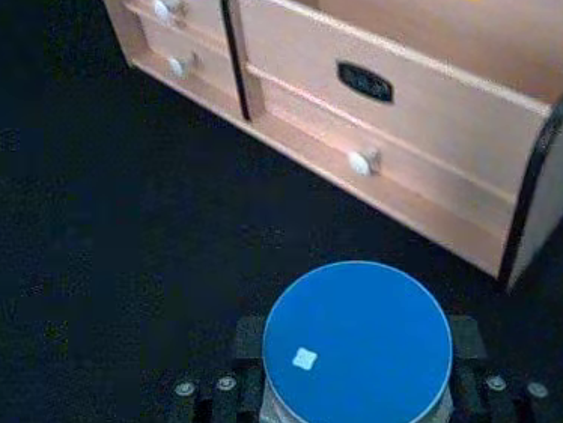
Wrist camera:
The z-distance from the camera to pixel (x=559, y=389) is 22.4 cm.
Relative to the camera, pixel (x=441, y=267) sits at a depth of 26.5 cm.
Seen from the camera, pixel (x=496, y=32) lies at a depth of 25.3 cm.
